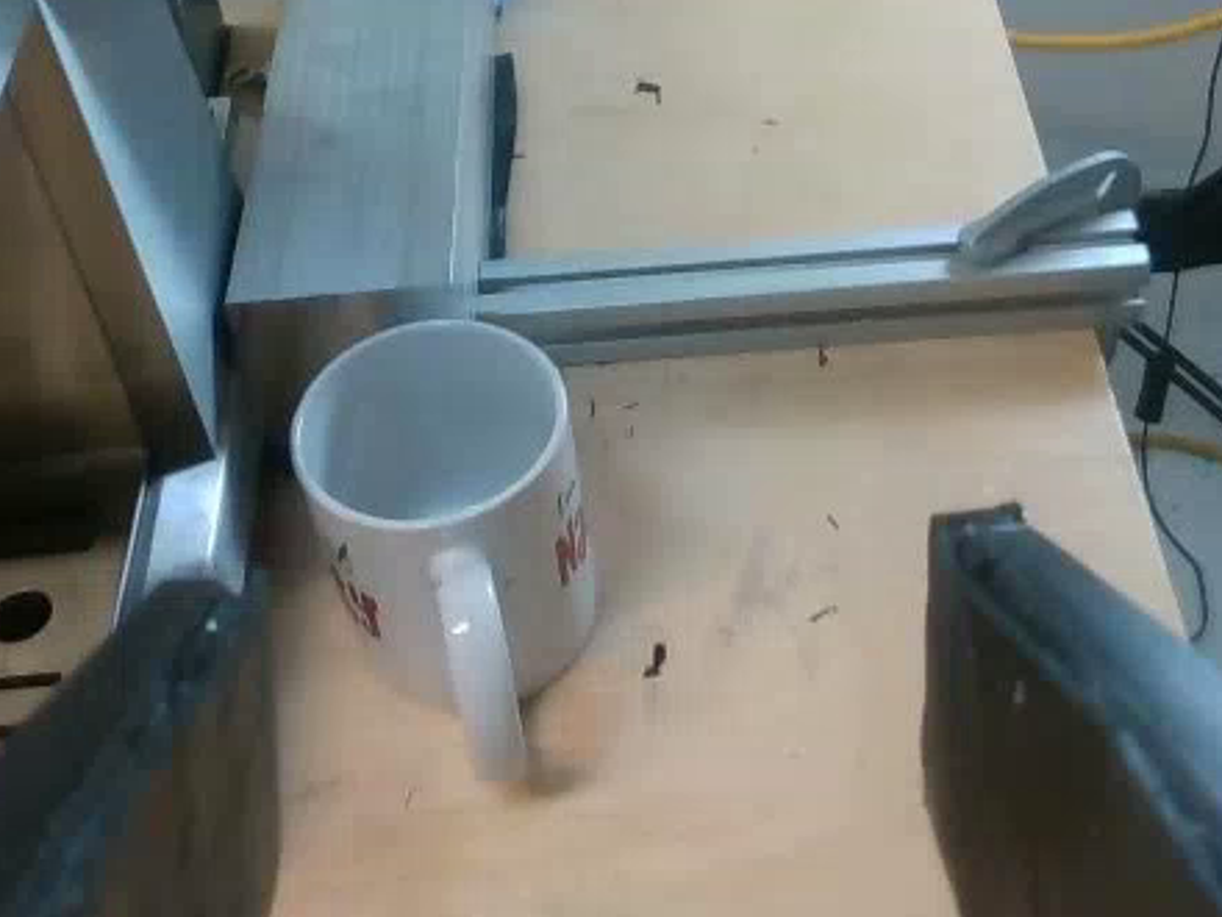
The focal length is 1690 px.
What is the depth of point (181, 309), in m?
0.53
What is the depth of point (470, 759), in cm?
51.9
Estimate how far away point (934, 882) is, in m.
0.47
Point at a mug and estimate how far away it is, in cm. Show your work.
Pixel: (445, 484)
Opposite edges: (411, 322), (492, 779)
Size in pixels = √((492 − 411)² + (779 − 322)²) = 464 px
Physical size ≈ 13.7 cm
Distance from the camera = focal length × physical size / size in pixels = 1690 × 13.7 / 464 = 49.9 cm
